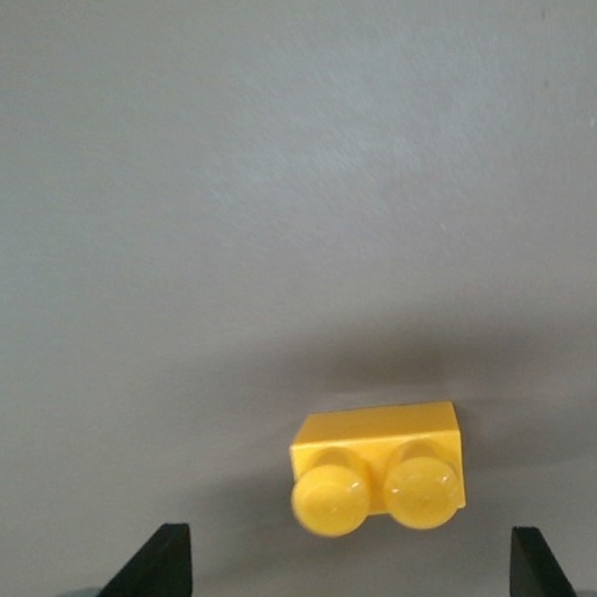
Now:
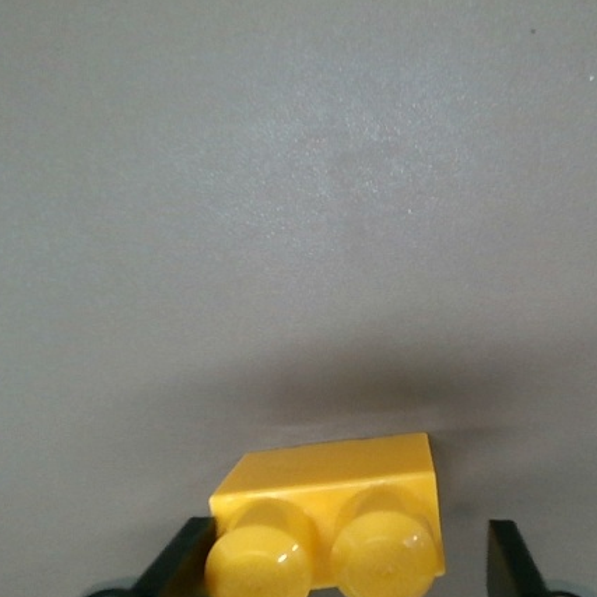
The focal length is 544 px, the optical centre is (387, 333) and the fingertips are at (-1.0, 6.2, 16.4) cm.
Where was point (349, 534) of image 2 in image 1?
[396, 473]
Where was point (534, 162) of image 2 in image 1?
[544, 189]
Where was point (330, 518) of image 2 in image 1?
[381, 461]
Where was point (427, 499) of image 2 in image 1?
[453, 450]
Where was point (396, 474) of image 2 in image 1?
[429, 432]
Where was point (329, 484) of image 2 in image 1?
[379, 438]
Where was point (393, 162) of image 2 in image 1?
[431, 188]
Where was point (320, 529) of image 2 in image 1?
[374, 469]
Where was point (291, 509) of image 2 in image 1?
[352, 455]
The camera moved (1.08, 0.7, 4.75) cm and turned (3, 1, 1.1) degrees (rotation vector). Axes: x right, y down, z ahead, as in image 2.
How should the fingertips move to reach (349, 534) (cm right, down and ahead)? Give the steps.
Same point in image 1: (396, 473)
Lens distortion: small
Without the rotation = (396, 473) rotated by (-3, -1, -1.1) degrees = (390, 504)
Shift in x = 390 - 349 = 41 px
Pixels from centre = 390 - 387 = 3 px
Depth = (focal length × move right - pixels from centre × move ahead) / shift = (544 × 1.08 - 3 × 4.75) / 41 = (587.52 - 14.25) / 41 = 573.27 / 41 = 14.0 cm
Right of the camera = (x - centre x) × depth / focal length = (349 - 387) × 14.0 / 544 = -1.0 cm
Down from the camera = (y - centre y) × depth / focal length = (534 - 333) × 14.0 / 544 = 5.2 cm
From the fingertips = (right, down, depth) - fingertips = (-1.0, 5.2, 14.0) - (-1.0, 6.2, 16.4) = (0.0, -1.0, -2.4) cm
Is that point where the fingertips would close? maybe
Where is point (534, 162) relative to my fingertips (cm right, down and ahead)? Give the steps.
Same point in image 1: (544, 189)
Lens distortion: small
Without the rotation = (544, 189) rotated by (-3, -1, -1.1) degrees = (529, 217)
Shift in y = 217 - 162 = 55 px
Pixels from centre = 217 - 333 = -116 px
Depth = (focal length × move down - pixels from centre × move ahead) / shift = (544 × 0.7 - (-116) × 4.75) / 55 = (380.8 - (-551)) / 55 = 931.8 / 55 = 16.9 cm
Right of the camera = (x - centre x) × depth / focal length = (534 - 387) × 16.9 / 544 = 4.6 cm
Down from the camera = (y - centre y) × depth / focal length = (162 - 333) × 16.9 / 544 = -5.3 cm
From the fingertips = (right, down, depth) - fingertips = (4.6, -5.3, 16.9) - (-1.0, 6.2, 16.4) = (5.6, -11.5, 0.5) cm
Is that point where the fingertips would close? no
